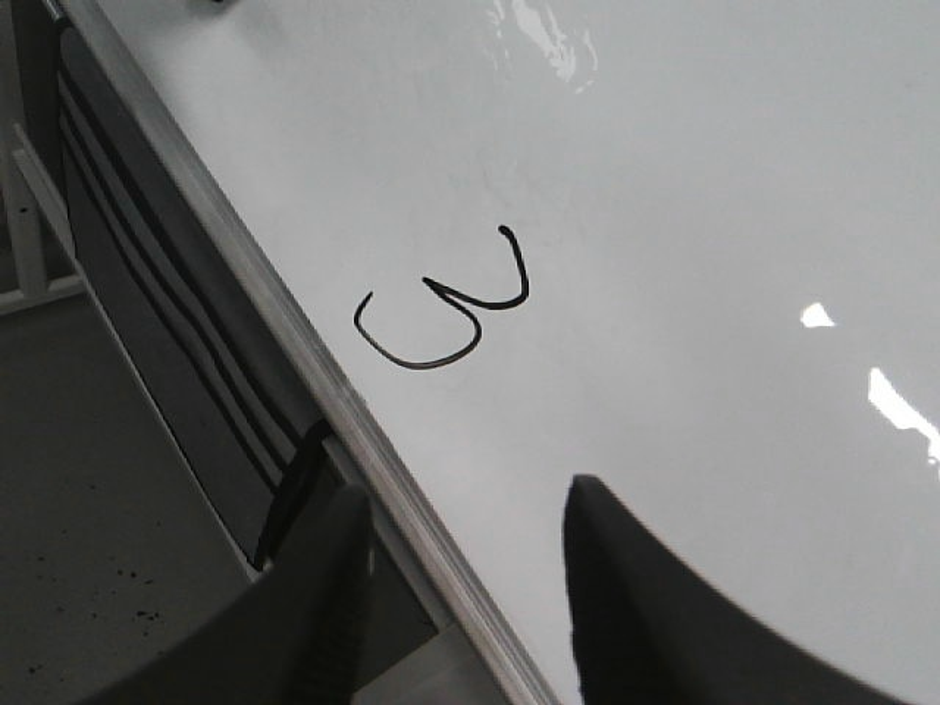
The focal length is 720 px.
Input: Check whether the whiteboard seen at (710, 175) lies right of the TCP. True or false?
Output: True
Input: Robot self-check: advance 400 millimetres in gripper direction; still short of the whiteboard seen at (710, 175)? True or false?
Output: False
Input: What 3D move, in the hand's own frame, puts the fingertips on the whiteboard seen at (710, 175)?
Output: Right: 88 millimetres; up: 33 millimetres; forward: 170 millimetres
